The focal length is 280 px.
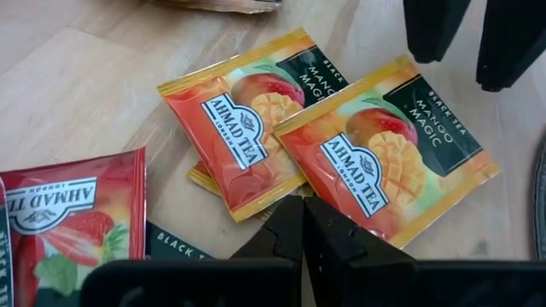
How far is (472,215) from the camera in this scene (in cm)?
11.4

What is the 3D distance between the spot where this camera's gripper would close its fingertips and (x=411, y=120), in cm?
5.6

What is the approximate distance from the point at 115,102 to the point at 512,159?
0.607 feet

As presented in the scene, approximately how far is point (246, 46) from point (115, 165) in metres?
0.089

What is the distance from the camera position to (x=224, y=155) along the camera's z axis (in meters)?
0.104

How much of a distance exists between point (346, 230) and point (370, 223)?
2.7cm

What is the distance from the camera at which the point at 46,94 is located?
0.118m

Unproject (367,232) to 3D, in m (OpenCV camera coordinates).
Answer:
(0.024, 0.020, 0.073)

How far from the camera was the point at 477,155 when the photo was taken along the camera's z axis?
111 mm

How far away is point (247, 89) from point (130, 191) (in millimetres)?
58

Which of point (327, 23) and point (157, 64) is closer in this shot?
point (157, 64)

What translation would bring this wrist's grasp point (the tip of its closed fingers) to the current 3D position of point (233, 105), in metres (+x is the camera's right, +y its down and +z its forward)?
(-0.027, -0.039, 0.004)

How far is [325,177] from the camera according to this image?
10.0 cm

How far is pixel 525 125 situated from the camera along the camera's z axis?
0.143 meters

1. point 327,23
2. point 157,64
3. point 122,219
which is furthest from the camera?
point 327,23

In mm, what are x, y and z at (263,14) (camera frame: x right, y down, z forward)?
(-7, -83, 163)

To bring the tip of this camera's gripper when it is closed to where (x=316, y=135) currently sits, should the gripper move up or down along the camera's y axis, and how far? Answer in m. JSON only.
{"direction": "up", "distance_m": 0.026}

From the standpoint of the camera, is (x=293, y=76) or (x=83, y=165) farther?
(x=293, y=76)

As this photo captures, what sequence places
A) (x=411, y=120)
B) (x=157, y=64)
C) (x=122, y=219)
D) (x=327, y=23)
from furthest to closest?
(x=327, y=23) > (x=157, y=64) > (x=411, y=120) > (x=122, y=219)

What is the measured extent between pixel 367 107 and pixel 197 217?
0.079m

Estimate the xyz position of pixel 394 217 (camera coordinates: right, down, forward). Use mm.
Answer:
(42, 22, 98)

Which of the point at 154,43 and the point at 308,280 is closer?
the point at 308,280

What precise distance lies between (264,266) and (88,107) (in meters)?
0.119

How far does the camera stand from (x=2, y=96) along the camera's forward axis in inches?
4.54

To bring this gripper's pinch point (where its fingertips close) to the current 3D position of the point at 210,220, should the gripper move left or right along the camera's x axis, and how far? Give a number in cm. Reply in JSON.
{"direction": "left", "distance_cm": 3.4}

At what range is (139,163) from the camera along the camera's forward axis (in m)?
0.101

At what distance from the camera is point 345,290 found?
60mm
